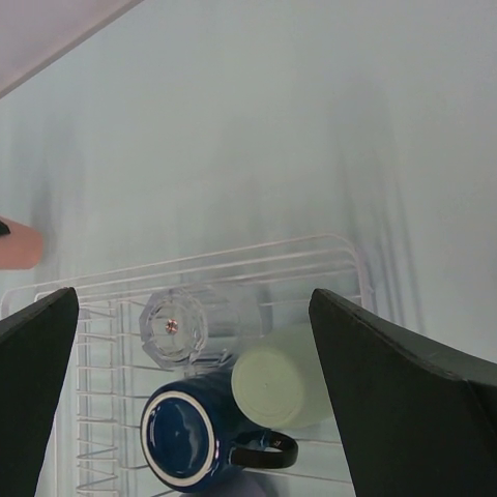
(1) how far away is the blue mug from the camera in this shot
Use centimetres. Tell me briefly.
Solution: The depth is 31 cm.
